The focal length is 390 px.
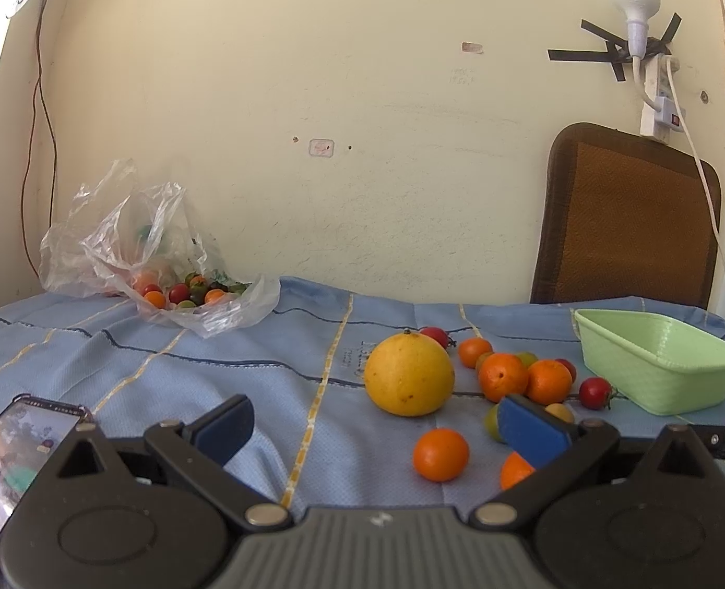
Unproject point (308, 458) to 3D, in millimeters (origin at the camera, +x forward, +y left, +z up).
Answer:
(213, 32, -96)

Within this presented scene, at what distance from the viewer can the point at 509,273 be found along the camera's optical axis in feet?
1.816

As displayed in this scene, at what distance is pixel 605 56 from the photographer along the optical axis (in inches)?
17.54

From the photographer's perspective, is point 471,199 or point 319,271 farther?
point 319,271

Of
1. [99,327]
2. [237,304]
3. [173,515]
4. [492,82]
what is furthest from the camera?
[492,82]

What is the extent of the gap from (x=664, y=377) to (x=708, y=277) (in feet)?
1.579

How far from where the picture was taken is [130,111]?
51.8 centimetres

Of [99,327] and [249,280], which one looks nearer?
[99,327]

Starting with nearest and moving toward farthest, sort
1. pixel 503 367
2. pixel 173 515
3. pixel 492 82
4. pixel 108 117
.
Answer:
pixel 173 515 < pixel 503 367 < pixel 492 82 < pixel 108 117

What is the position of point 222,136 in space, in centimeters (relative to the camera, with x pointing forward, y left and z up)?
(52.7, 21.2, 23.9)

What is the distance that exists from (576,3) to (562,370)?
585 millimetres

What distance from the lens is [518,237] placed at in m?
0.538

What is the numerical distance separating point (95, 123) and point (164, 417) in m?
0.595

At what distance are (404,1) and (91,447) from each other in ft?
2.036

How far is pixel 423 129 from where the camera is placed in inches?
20.03

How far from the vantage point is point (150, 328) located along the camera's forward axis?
374mm

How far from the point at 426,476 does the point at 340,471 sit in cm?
4.8

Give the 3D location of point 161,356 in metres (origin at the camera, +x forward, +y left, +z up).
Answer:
(0.317, 0.183, -0.054)

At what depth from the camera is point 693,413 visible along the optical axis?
0.252 m

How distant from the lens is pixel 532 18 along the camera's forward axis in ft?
1.459

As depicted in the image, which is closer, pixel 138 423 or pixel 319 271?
pixel 138 423

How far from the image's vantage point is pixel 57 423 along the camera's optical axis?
0.621 feet

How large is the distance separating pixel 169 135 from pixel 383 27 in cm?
36.5
